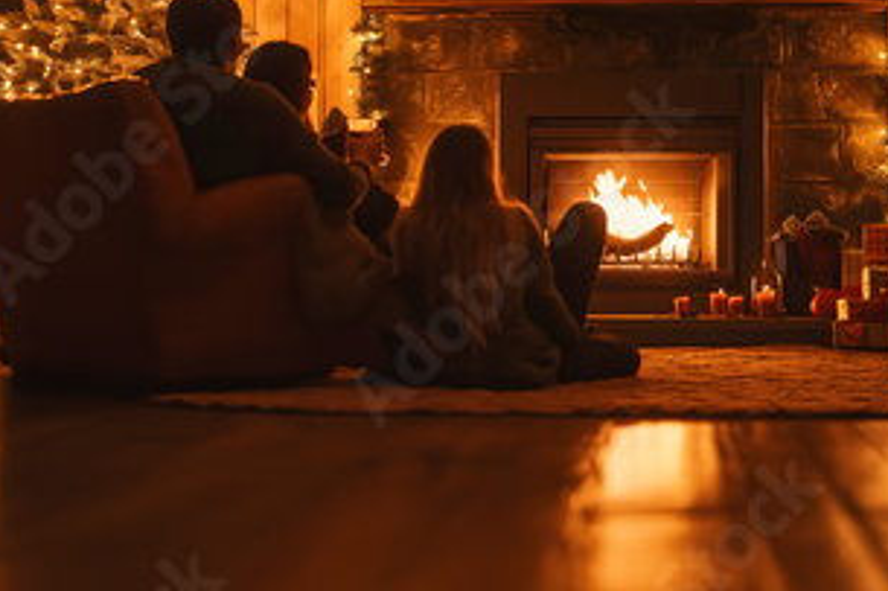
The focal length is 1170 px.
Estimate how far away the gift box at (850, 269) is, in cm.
500.4
